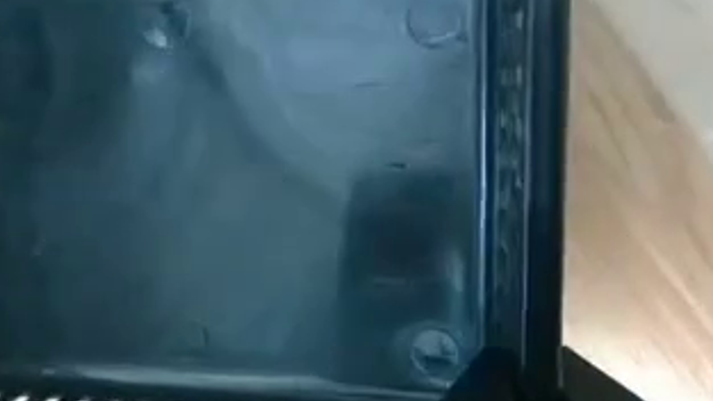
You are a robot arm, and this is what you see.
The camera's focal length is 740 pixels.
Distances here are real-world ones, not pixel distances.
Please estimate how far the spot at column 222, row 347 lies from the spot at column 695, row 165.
Straight-line distance, the spot at column 222, row 347 to the spot at column 695, row 165: 9.8cm.
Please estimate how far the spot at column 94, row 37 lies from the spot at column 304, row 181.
Straight-line distance, the spot at column 94, row 37 to the spot at column 304, row 181: 5.0cm.
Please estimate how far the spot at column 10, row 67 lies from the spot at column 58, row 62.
Straight-line distance, the spot at column 10, row 67 to the spot at column 58, row 62: 1.1cm.
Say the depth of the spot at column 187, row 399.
The spot at column 187, row 399 appears at a camera distance of 15.2cm.
